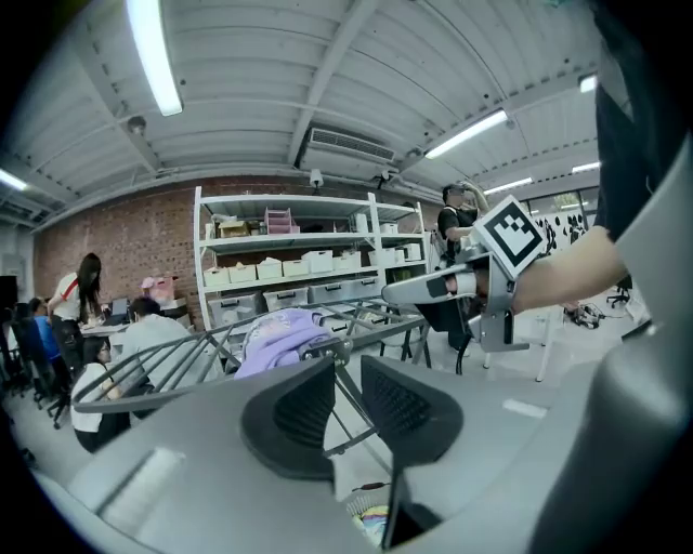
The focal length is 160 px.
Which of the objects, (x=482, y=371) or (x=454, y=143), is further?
(x=454, y=143)

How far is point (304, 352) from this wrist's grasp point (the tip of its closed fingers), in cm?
17.9

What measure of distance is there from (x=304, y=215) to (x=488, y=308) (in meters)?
2.33

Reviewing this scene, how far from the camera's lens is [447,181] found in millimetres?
3236

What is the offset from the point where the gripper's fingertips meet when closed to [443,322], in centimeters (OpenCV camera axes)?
(12.4, 0.9, 8.8)

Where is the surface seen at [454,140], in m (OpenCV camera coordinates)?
(1.360, -1.721, 1.456)

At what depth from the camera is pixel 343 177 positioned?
2.38 m

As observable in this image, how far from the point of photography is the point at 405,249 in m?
2.45

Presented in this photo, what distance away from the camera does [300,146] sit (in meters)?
1.76

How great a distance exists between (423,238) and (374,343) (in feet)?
5.98

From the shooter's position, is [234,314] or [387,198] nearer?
[234,314]

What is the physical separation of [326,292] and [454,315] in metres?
1.55

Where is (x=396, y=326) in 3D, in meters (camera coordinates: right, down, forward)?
(0.116, 0.111, 0.353)

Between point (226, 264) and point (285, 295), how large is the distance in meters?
1.02

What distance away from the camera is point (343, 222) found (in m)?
2.50

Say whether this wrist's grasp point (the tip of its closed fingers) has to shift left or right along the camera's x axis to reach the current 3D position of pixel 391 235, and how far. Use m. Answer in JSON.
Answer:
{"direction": "right", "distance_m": 0.616}

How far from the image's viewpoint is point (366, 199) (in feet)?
8.89

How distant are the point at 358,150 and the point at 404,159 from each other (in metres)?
1.16

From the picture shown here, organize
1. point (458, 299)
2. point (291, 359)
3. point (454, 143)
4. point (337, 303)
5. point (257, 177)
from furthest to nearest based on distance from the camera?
1. point (257, 177)
2. point (454, 143)
3. point (337, 303)
4. point (291, 359)
5. point (458, 299)

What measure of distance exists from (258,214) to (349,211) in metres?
1.22

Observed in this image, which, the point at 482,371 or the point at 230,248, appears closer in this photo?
the point at 482,371

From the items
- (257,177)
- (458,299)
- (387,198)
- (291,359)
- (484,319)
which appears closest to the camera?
(484,319)

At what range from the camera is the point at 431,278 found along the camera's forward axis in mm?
167

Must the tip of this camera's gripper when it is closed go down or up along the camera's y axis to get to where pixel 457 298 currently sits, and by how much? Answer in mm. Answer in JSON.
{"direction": "up", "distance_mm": 31}

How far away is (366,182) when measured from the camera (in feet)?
8.47

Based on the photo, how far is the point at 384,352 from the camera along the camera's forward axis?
5.941 feet

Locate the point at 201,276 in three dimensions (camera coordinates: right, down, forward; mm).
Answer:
(-1274, -7, 1181)
